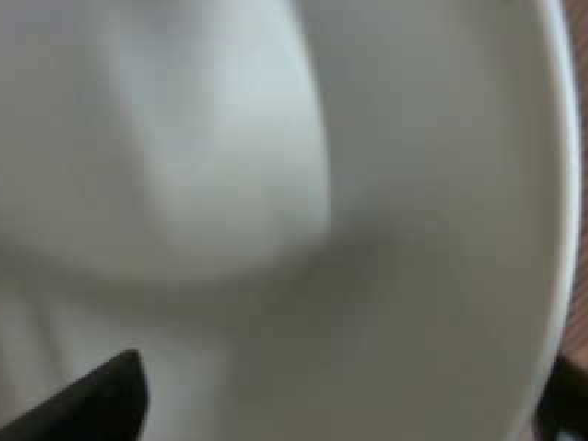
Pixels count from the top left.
From this vantage point, how far off is point x=109, y=283? Use cm. A rough figure will do. Answer in a sentence. From the viewpoint of this photo, point x=109, y=283 is 14 centimetres away.
What's the range from the camera to point x=433, y=138? Use cm. A rough figure will do. Answer in a sentence. The depth of point x=433, y=138 is 9 centimetres.
Which is nearer to us in this shot, point x=85, y=270 or point x=56, y=47? Answer in a sentence. Looking at point x=85, y=270 and point x=56, y=47, the camera sits closer to point x=56, y=47.
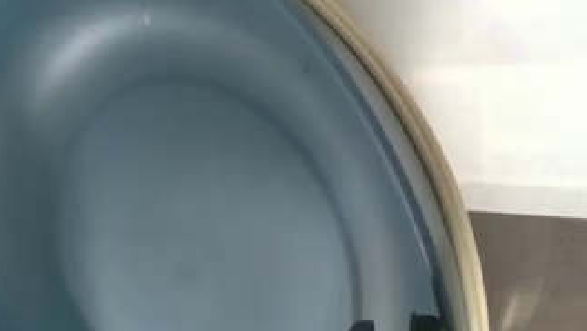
From this vantage point, how far off is point x=562, y=88? Use cm. A rough figure will do. Answer in a sentence. From the viewpoint of this photo, point x=562, y=88 is 15 centimetres away.
What's the range from the camera to point x=115, y=166? Use cm. A rough figure will do. Answer in a sentence. The depth of point x=115, y=166 is 21 centimetres.
Which is nearer to us in this shot, point x=466, y=130 or point x=28, y=170? Answer in a sentence. Looking at point x=466, y=130 and point x=28, y=170, the camera sits closer to point x=466, y=130.
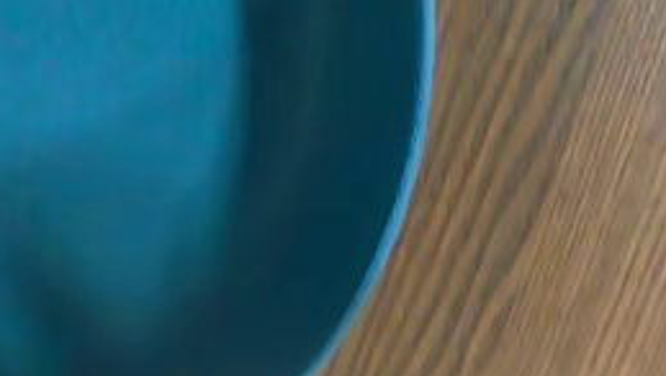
From this vantage point, how far off is point x=88, y=323? Use cm. A rough figure will do. Answer in a sentence. From the viewpoint of this photo, point x=88, y=323 is 21 centimetres away.
What's the range from the camera to point x=623, y=289? Use cm. A rough figure will do. Answer in a sentence. The depth of point x=623, y=289 is 19 centimetres.
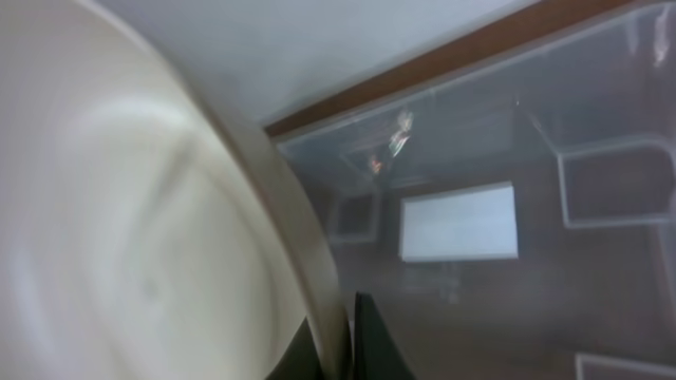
From this vantage point, how far off is point x=217, y=224? Use cm. A rough figure will do. Answer in a sentence. From the viewpoint of this photo, point x=217, y=224 is 13 centimetres away.
What's the range from the camera to point x=522, y=205? Use cm. A rough figure will do. Answer in a sentence. The depth of point x=522, y=205 is 32 centimetres.
